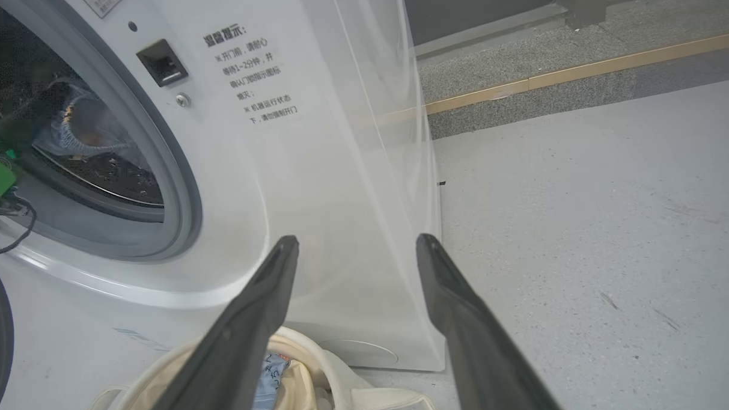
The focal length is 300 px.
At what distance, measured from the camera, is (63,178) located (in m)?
0.364

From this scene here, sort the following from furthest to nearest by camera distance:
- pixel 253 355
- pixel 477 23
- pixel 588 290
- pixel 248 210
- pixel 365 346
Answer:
pixel 477 23
pixel 588 290
pixel 365 346
pixel 248 210
pixel 253 355

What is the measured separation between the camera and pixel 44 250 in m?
0.378

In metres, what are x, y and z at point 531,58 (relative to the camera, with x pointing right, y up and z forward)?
(0.447, 0.394, 0.788)

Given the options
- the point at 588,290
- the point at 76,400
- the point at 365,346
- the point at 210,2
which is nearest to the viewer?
the point at 210,2

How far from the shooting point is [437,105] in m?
0.788

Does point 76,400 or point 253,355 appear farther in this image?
point 76,400

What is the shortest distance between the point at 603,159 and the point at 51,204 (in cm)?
95.5

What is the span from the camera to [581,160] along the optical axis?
0.652 metres

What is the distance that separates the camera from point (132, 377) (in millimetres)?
629

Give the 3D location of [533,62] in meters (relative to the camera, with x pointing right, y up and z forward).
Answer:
(0.440, 0.372, 0.770)

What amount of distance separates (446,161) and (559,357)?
50.2 centimetres

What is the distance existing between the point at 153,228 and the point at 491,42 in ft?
3.198

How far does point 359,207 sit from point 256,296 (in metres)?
0.129

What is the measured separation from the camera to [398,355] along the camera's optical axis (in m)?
0.390

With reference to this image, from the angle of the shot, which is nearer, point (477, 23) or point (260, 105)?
point (260, 105)

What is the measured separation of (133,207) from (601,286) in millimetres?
688

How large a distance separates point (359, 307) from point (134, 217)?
30.7cm

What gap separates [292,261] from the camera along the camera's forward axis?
95mm

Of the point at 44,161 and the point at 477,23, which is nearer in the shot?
the point at 44,161

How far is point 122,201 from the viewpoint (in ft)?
1.254

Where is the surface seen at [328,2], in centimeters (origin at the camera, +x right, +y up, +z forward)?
(-1.8, 10.1, 14.4)

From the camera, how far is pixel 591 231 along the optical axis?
0.530m
